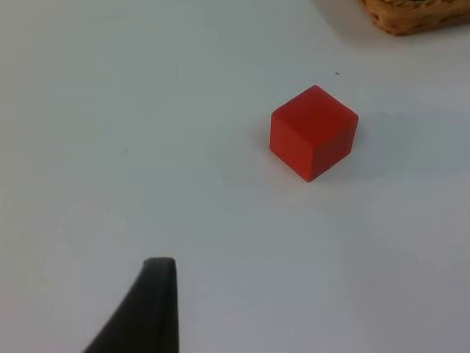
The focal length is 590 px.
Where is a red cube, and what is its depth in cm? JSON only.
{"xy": [312, 127], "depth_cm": 45.4}
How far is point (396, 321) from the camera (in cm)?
40.1
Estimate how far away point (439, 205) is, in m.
0.458
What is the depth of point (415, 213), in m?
0.455
